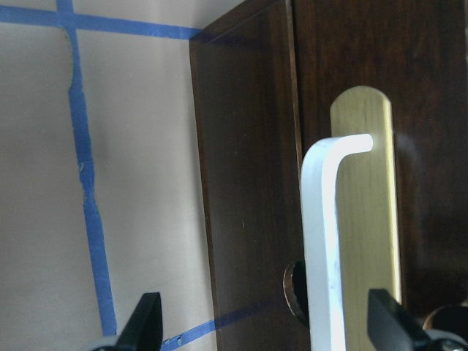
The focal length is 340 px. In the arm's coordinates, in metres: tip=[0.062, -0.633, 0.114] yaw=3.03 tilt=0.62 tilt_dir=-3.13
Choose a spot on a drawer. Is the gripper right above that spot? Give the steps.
Drawer: pixel (431, 110)
Spot straight below the gripper: (158, 247)
Error right in the image: about 0.031 m
Error up in the image: about 0.083 m
Image right, in the arm's axes = (cos(yaw), sin(yaw)) = (cos(3.03), sin(3.03)) = (-0.994, 0.111)
Image up, in the arm's axes = (-sin(yaw), cos(yaw)) = (-0.111, -0.994)
Move = error right * image right + error up * image up = 0.031 * (-0.994, 0.111) + 0.083 * (-0.111, -0.994) = (-0.040, -0.079) m
New position = tip + move = (0.062, -0.633) + (-0.040, -0.079) = (0.022, -0.712) m
Distance to move = sqrt((-0.040)^2 + (-0.079)^2) = 0.089 m
Lined up (within 0.02 m)? 0.089 >= 0.02, so no
